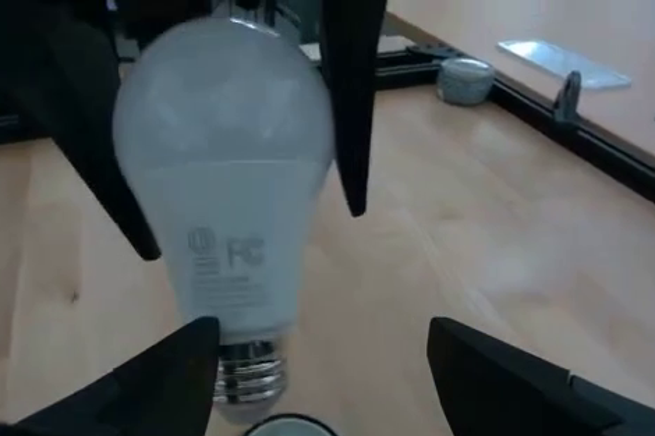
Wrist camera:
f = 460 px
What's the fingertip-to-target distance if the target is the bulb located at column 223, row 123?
5cm
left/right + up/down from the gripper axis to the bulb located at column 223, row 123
2cm left / 5cm up
